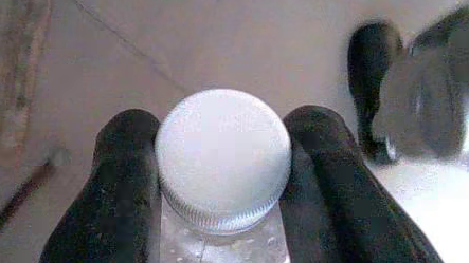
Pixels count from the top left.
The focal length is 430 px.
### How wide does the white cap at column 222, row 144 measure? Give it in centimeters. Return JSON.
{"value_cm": 2.6}

